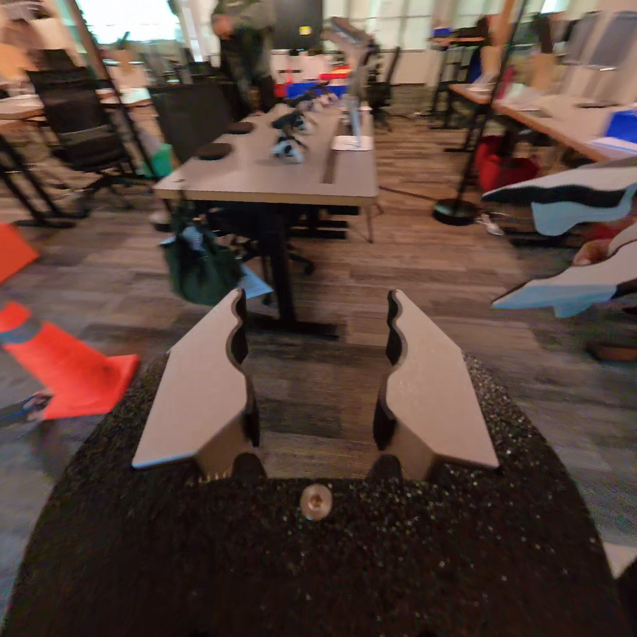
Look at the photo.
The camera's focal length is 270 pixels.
**How far is the surface at <186, 75> from me, looking through this camera? A rough figure will do.**
1.5 metres

**Which is further into the scene, the surface at <600, 511> or the surface at <526, 93>?**
the surface at <526, 93>

**How much distance separates the camera from the surface at <94, 230>? A rough figure will do.**
2.3 metres

**The surface at <22, 383> and the surface at <344, 610>: distance? A rough figure will do.**
1.9 metres

**What's the range from the camera to the surface at <40, 328>? A rough figure will do.**
1.0 metres

**Based on this photo, what's the distance between the surface at <526, 93> and the surface at <186, 75>? A rough figure will do.**
2.6 metres

**Need the closer of the surface at <344, 610> and the surface at <22, 383> to the camera.**
the surface at <344, 610>

